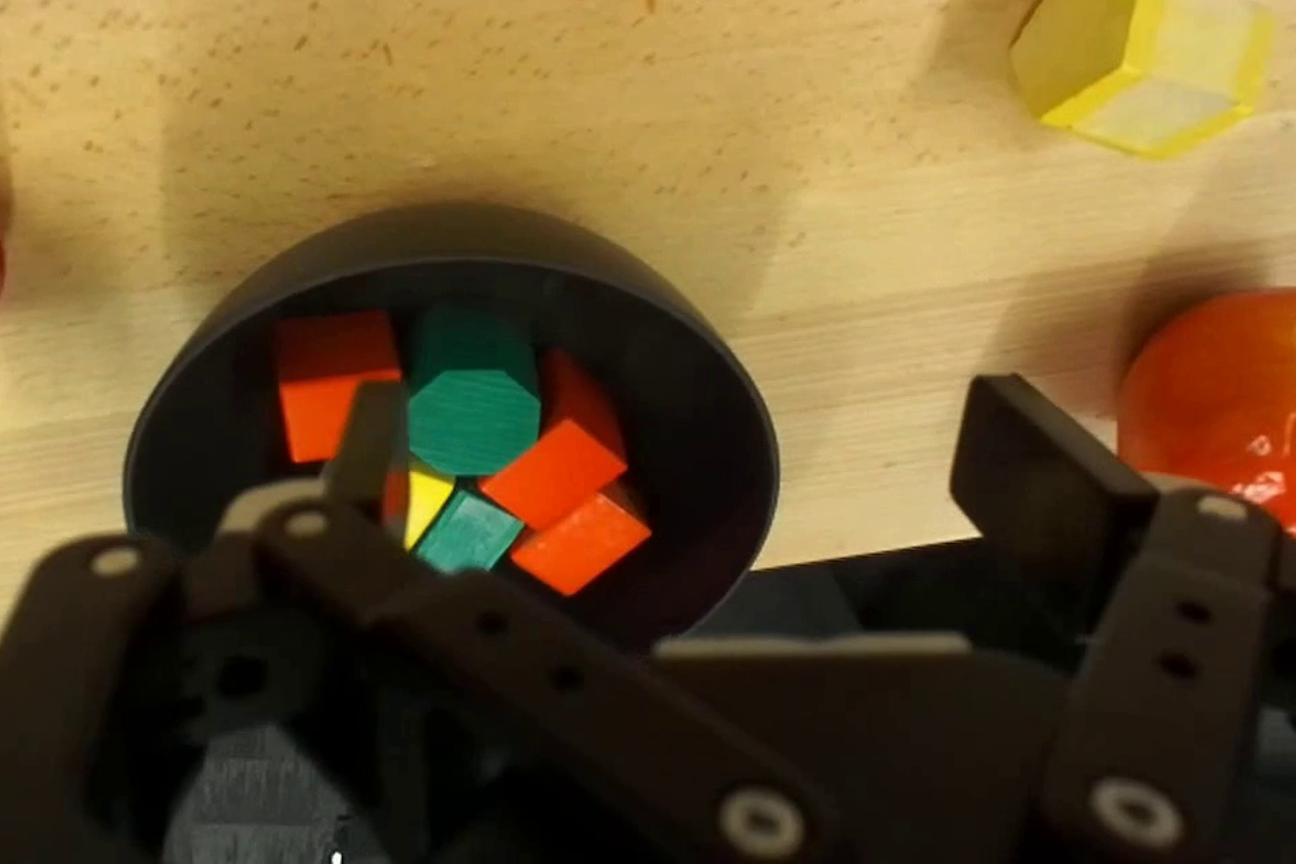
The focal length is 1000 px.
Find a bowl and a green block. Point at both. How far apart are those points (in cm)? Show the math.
Bowl: pixel (709, 446), depth ≈ 28.9 cm
Green block: pixel (473, 358), depth ≈ 26.5 cm
Gap across the image ≈ 7.2 cm
Depth gap = 28.9 − 26.5 = 2.4 cm
Straight-line distance = √(gap across the image² + depth gap²) = √(7.2² + 2.4²) = 7.6 cm
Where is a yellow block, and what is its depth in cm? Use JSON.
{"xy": [1138, 56], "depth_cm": 22.5}
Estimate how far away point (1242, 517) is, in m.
0.115
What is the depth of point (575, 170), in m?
0.275
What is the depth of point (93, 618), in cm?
9.4
